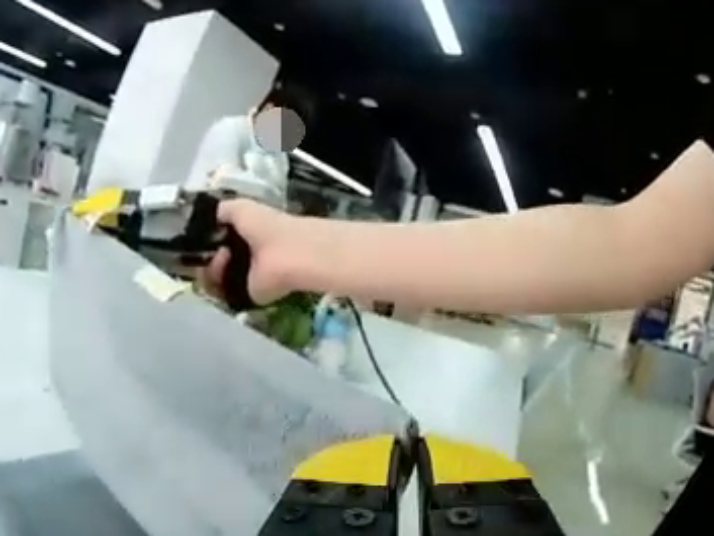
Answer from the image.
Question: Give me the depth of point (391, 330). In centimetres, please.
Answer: 173.2 cm

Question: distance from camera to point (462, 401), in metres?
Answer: 1.004 m

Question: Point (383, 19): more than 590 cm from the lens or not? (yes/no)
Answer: no

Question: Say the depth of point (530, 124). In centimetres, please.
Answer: 366.0 cm

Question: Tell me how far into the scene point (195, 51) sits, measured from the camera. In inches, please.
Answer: 120.5 in

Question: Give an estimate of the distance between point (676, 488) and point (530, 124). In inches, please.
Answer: 132.1 in

